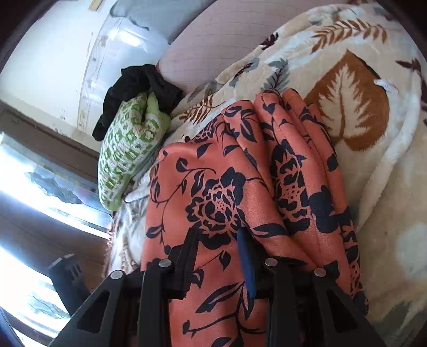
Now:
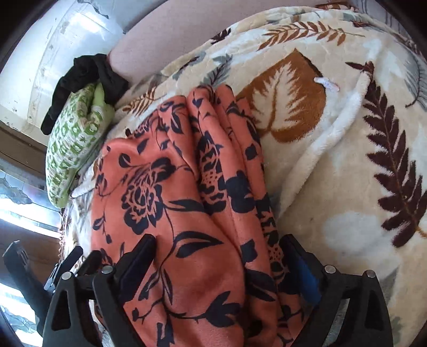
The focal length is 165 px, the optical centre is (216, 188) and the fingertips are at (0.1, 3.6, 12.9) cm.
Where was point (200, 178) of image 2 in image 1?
[278, 192]
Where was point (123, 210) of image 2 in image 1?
[190, 222]
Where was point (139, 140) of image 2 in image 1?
[200, 144]
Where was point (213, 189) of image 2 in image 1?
[295, 205]
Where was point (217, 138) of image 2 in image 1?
[298, 148]
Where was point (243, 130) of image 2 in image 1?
[321, 139]
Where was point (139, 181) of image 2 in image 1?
[209, 194]
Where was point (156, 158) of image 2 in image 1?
[225, 167]
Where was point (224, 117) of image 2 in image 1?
[299, 124]
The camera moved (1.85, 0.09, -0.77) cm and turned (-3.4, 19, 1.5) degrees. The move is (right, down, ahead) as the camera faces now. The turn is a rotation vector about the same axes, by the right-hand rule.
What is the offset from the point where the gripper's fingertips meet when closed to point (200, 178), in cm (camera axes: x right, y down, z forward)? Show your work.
In image 1: (278, 192)
Lens distortion: too large to triangulate
Estimated depth: about 12.1 cm
Right of the camera = (x - centre x) * depth / focal length = (200 - 216) * 12.1 / 165 = -1.2 cm
Down from the camera = (y - centre y) * depth / focal length = (178 - 188) * 12.1 / 165 = -0.7 cm
Offset = (right, down, depth) - fingertips = (-1.2, -0.7, 12.1) - (0.1, 3.6, 12.9) = (-1.3, -4.3, -0.8) cm
Would the fingertips close on that exact spot? no
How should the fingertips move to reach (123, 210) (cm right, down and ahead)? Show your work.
In image 1: (190, 222)
Lens distortion: too large to triangulate
Estimated depth: about 14.2 cm
Right of the camera: about -9.1 cm
Down from the camera: about 2.2 cm
Offset = (right, down, depth) - fingertips = (-9.1, 2.2, 14.2) - (0.1, 3.6, 12.9) = (-9.2, -1.4, 1.3) cm
Would the fingertips close on that exact spot? no
